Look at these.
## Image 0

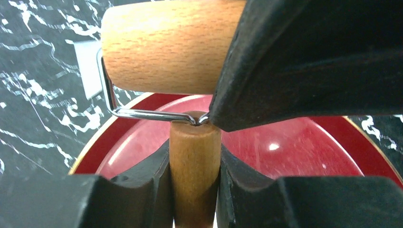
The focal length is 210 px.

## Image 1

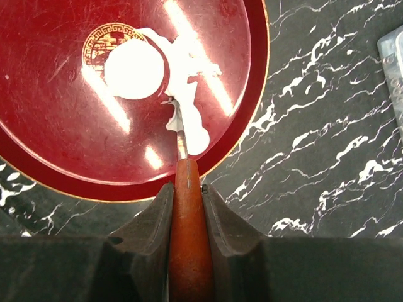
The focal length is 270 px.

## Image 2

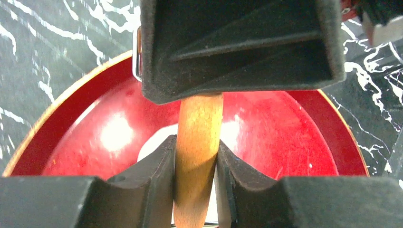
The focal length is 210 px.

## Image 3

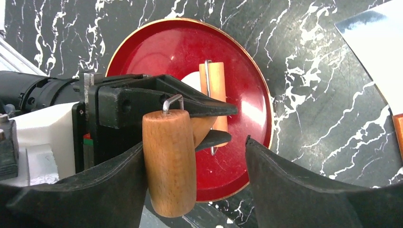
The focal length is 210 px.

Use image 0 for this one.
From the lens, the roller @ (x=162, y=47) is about 5.9 centimetres away.
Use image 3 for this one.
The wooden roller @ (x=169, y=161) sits 11.3 centimetres from the camera.
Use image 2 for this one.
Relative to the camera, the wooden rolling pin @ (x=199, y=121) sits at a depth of 10.3 centimetres.
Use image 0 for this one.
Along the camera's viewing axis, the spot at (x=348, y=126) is 20.2 centimetres out.
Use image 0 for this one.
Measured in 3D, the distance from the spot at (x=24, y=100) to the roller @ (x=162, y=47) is 24.5 centimetres.
